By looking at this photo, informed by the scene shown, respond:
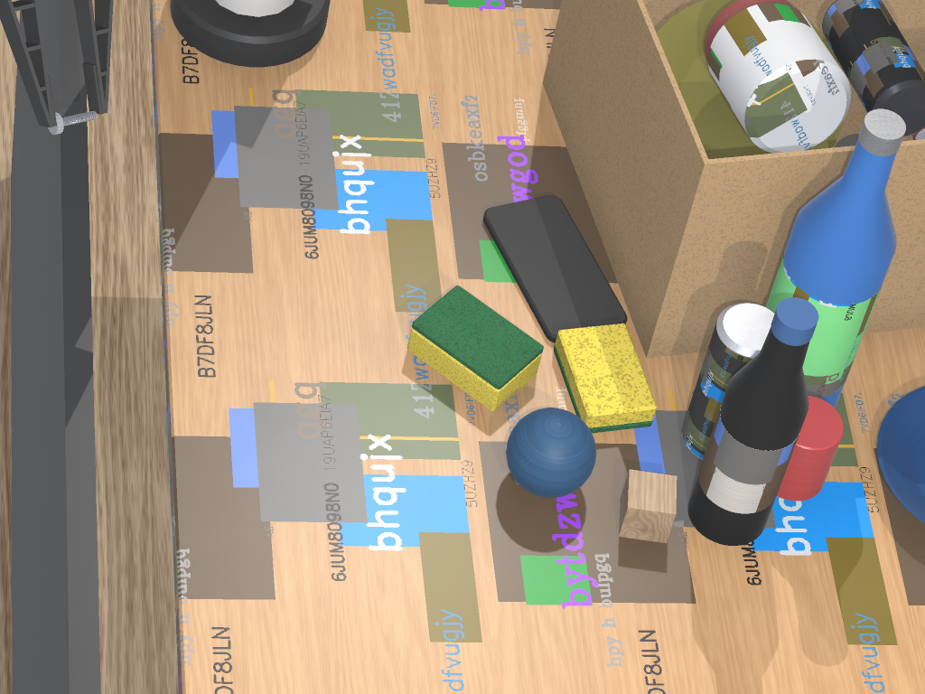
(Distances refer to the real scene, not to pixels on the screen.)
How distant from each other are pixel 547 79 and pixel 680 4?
0.126 meters

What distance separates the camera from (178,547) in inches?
88.20

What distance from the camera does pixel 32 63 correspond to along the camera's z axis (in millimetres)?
2046

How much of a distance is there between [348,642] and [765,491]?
32.5 centimetres

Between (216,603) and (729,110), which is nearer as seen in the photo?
(216,603)

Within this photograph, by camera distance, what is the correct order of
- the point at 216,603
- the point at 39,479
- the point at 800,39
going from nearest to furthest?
the point at 216,603, the point at 800,39, the point at 39,479

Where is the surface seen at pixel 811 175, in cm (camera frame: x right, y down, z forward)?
(25.7, -12.6, 229.8)

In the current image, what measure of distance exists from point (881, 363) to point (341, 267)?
431mm

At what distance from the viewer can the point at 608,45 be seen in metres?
2.431

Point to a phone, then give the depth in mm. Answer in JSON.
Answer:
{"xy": [553, 266], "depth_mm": 2458}

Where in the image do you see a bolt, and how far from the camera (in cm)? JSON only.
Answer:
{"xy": [70, 120], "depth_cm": 207.9}

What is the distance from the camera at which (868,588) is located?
230.8 cm

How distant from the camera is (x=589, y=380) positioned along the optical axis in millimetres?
2366

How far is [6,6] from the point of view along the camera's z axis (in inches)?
79.94

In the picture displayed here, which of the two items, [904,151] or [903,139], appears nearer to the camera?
[904,151]

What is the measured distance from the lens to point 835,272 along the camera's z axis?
225.7 centimetres

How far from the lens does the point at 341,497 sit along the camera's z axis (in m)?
2.290

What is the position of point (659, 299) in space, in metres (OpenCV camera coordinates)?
(0.150, -0.036, 2.378)

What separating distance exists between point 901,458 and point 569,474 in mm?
277
